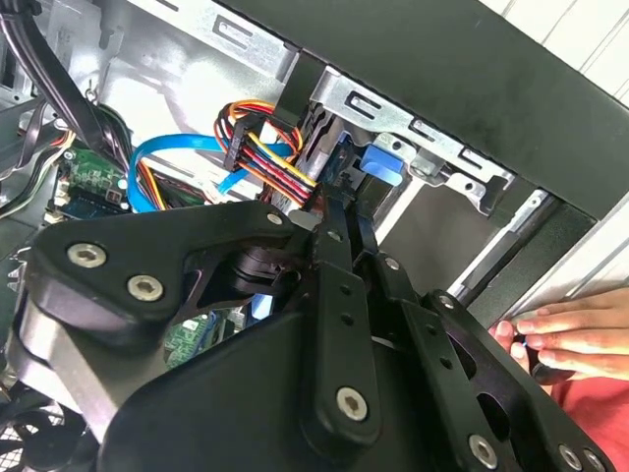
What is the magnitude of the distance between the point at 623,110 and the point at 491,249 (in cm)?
6.6

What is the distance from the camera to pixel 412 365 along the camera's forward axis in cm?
8.4

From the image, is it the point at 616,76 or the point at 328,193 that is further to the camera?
the point at 616,76

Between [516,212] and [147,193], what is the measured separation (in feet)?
0.693

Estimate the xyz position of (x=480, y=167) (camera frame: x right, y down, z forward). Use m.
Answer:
(0.062, -0.025, 0.144)

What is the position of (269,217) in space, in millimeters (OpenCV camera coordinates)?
(-12, -5, 111)

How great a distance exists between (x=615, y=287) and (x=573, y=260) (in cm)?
6.7

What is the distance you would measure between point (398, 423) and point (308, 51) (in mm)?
105

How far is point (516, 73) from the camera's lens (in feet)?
0.406

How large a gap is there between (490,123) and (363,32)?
0.053 metres

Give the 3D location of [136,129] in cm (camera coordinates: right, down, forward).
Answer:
(-13.8, -8.2, 30.2)

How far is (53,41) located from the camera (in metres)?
0.214

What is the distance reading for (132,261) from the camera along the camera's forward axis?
0.073 m

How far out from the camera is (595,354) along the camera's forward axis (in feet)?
1.166

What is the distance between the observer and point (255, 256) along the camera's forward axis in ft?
0.347

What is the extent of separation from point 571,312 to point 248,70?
36.6cm

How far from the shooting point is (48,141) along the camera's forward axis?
253 millimetres

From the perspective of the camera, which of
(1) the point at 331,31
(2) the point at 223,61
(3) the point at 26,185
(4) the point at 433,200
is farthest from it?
(3) the point at 26,185

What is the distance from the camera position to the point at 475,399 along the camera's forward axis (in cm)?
7.6

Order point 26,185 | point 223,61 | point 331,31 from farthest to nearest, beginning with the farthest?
point 26,185 → point 223,61 → point 331,31

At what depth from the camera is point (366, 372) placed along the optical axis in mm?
70

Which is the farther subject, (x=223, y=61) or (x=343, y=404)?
(x=223, y=61)

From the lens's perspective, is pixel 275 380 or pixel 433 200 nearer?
pixel 275 380
